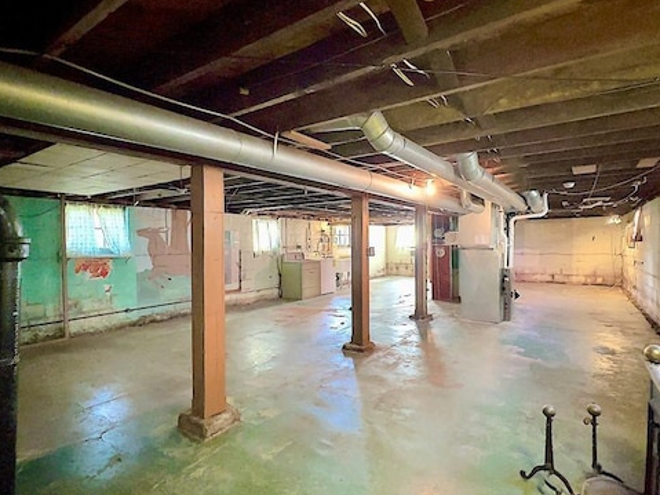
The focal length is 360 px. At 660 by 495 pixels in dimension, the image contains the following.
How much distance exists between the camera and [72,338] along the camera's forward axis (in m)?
5.75

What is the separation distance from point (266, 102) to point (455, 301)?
7632 mm

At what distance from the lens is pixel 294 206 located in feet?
25.1

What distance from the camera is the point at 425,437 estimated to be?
2.57 metres

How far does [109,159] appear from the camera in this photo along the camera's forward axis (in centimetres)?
309

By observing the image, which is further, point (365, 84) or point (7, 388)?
point (365, 84)

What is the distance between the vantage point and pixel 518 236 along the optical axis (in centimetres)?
1200

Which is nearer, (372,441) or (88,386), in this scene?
(372,441)

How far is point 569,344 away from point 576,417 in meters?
2.37

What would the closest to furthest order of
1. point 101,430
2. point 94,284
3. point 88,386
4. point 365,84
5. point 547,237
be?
point 365,84 → point 101,430 → point 88,386 → point 94,284 → point 547,237

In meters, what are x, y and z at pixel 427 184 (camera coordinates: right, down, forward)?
(1.28, -0.82, 4.57)

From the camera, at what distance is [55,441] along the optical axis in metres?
2.74

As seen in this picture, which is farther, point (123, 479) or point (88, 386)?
point (88, 386)

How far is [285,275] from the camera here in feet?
30.4

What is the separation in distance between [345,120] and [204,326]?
179 centimetres

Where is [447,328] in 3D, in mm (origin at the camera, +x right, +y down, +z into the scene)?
(1963, 1354, 5832)

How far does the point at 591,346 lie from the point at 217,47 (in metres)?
5.53

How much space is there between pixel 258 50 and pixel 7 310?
1485 mm

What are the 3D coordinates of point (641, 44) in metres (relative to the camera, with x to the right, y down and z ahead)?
(1.16, -0.75, 1.27)

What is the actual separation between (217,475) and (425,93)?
2.51 metres

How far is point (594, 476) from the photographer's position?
6.66ft

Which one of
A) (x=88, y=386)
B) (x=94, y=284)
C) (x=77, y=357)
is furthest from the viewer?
(x=94, y=284)

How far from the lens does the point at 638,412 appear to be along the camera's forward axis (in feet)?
9.28
